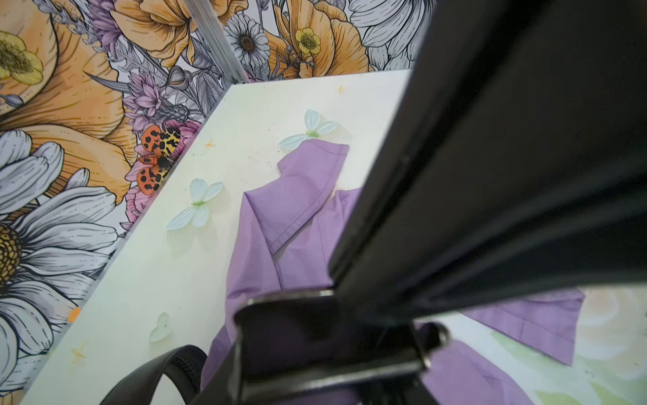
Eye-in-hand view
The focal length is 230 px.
- I'd like the distance from the camera to the spot at <209, 198>.
- 419 mm
- I'd like the distance from the camera to the spot at <211, 164>.
- 468 mm
- I'd like the distance from the camera to the spot at <274, 277>.
- 261 mm
